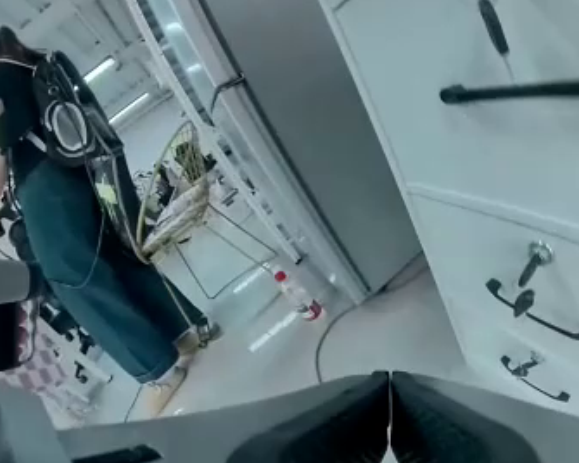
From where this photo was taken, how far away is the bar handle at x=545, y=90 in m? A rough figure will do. 0.07 m
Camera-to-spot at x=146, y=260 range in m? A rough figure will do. 1.00 m
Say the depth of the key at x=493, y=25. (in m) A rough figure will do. 0.08 m
